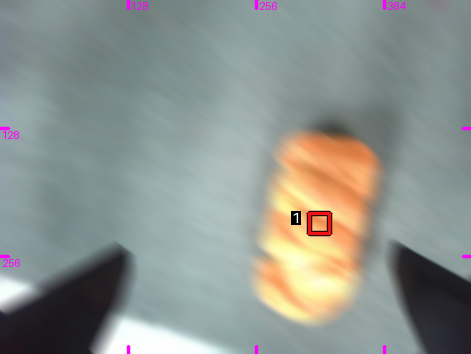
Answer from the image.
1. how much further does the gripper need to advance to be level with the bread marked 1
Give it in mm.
78 millimeters.
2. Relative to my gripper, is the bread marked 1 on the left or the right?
Right.
